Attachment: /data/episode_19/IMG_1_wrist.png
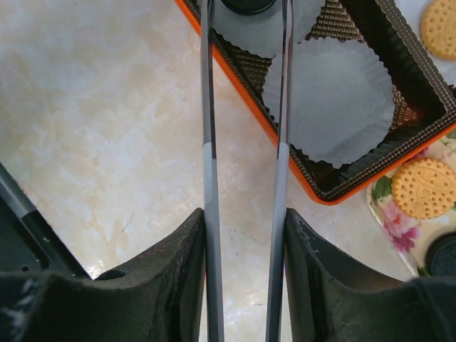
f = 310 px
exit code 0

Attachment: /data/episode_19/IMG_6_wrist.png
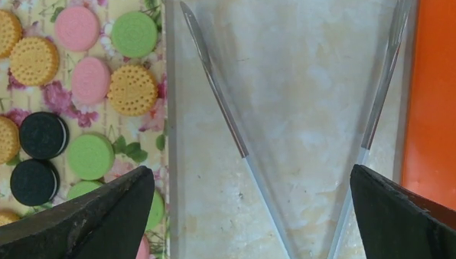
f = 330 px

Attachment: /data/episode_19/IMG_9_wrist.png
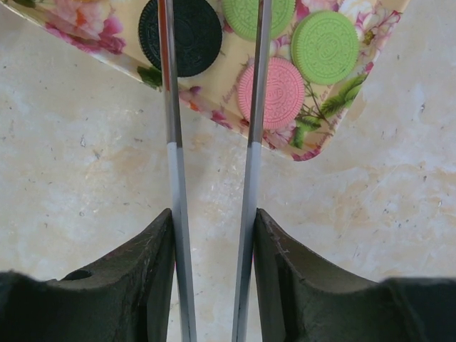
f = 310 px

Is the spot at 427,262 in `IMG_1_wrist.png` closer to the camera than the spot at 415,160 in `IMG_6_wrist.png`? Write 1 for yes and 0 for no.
1

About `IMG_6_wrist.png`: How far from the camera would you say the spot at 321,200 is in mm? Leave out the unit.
301

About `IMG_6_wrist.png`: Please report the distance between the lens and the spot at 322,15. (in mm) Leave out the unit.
298

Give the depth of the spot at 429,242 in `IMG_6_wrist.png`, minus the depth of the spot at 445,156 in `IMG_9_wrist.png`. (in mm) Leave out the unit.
-170

